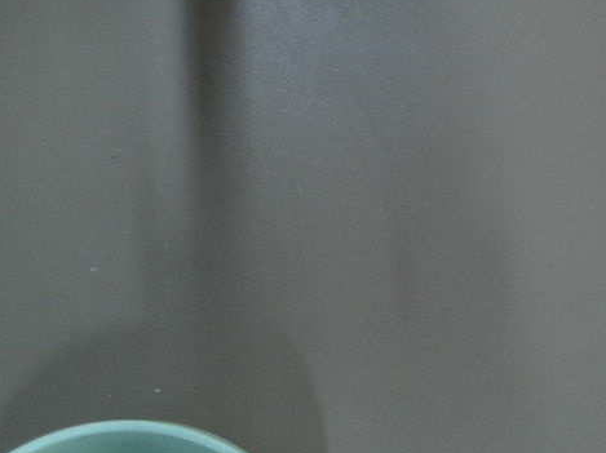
**What's the camera depth reading for pixel (51, 67)?
1: 256 mm 2: 457 mm 3: 817 mm 4: 1461 mm**
1: 256 mm

**How far back from the lens is pixel (123, 412)?
1: 240 mm 2: 374 mm**
1: 240 mm

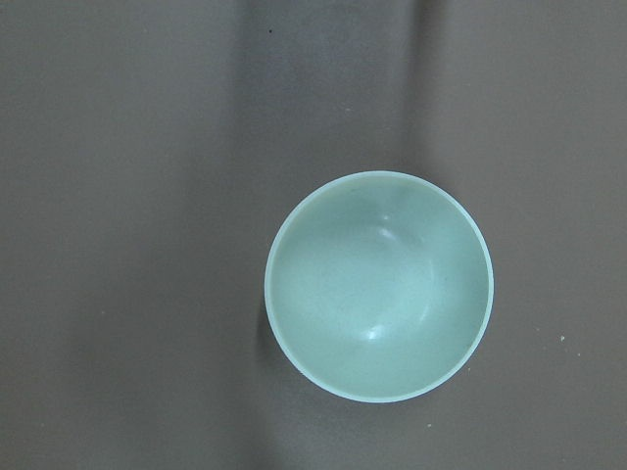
**What's the camera depth reading for pixel (525, 87)?
1: 608 mm 2: 331 mm**
2: 331 mm

**How far back from the lens is pixel (38, 313)?
1: 305 mm 2: 167 mm**
1: 305 mm

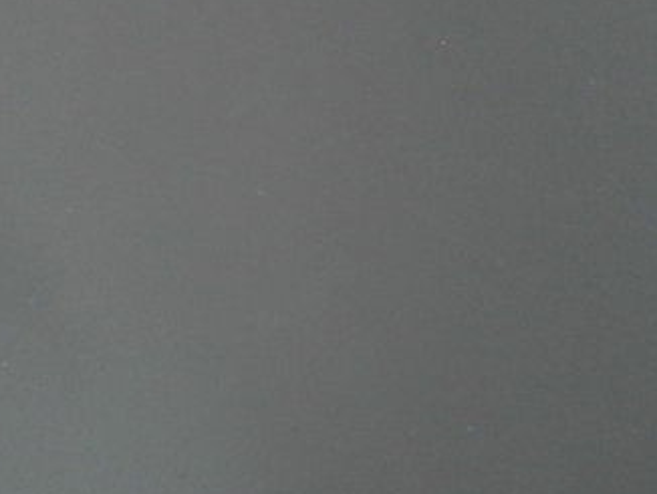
**What's the camera depth reading for pixel (410, 156)?
1: 269 mm 2: 540 mm**
1: 269 mm

**How far back from the lens is pixel (601, 275)?
1: 539 mm 2: 279 mm**
2: 279 mm

